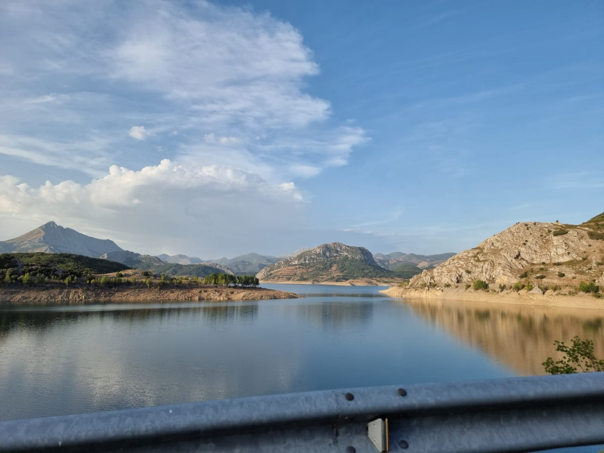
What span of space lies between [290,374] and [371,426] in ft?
103

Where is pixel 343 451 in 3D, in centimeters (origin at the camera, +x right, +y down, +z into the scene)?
(28, 152, 235)

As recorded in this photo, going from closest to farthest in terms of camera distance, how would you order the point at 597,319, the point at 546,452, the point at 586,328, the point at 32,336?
the point at 546,452 < the point at 32,336 < the point at 586,328 < the point at 597,319

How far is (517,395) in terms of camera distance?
8.59 ft

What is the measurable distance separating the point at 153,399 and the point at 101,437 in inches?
1035

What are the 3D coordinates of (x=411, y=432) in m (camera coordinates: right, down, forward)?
(0.79, 1.49, 2.51)

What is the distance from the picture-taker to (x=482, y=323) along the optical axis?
7144cm

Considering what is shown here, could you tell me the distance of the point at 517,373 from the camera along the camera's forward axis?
1292 inches

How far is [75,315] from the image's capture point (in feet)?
234

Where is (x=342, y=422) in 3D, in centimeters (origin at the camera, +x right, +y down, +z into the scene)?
(28, 135, 240)

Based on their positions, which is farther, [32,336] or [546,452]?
[32,336]

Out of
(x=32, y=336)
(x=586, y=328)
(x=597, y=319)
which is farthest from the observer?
(x=597, y=319)

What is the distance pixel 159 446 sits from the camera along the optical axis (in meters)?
2.26

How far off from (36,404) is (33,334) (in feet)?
108

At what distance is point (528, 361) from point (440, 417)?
1743 inches

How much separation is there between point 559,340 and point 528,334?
5398 millimetres

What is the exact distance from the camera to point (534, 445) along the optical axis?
2650mm

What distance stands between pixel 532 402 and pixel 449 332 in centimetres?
6517

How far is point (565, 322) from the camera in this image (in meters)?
67.6

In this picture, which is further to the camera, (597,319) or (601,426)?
(597,319)

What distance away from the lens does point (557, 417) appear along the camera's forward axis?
270 cm

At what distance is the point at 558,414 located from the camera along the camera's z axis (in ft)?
8.84

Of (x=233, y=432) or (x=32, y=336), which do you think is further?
(x=32, y=336)
